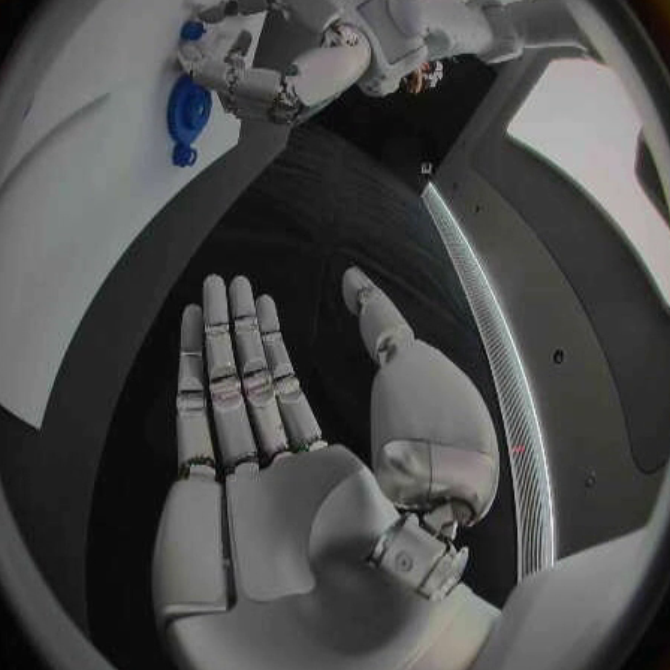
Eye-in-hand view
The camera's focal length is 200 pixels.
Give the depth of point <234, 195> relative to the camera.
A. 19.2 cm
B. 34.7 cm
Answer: B. 34.7 cm
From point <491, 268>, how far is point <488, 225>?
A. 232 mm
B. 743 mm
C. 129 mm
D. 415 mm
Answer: D. 415 mm
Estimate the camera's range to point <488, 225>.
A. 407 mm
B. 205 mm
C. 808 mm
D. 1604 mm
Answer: D. 1604 mm
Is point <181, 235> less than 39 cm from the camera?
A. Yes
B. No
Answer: A. Yes
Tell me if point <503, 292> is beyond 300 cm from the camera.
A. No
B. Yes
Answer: A. No
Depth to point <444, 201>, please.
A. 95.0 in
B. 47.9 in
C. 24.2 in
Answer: A. 95.0 in
